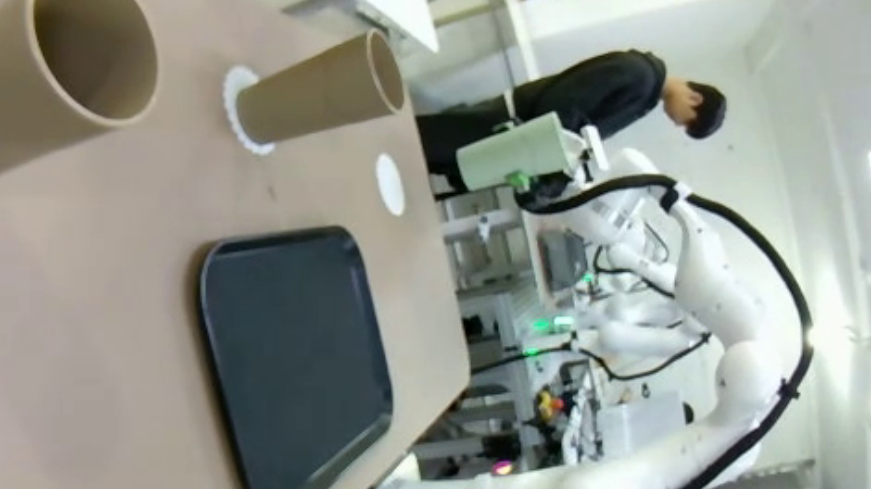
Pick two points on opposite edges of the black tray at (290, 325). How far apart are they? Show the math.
Actual size ≈ 26.1 cm
Edges: (269, 236), (327, 487)
Size in the image = sqrt((327 - 269)^2 + (487 - 236)^2) = 258 px
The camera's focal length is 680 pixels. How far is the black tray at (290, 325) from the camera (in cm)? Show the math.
Distance = focal length * actual size / size in the image = 680 * 26.1 / 258 = 68.8 cm
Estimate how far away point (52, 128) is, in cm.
26.6
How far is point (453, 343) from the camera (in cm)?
117.6
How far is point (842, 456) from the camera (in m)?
3.673
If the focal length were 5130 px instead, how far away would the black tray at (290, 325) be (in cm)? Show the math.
Distance = focal length * actual size / size in the image = 5130 * 26.1 / 258 = 519.0 cm
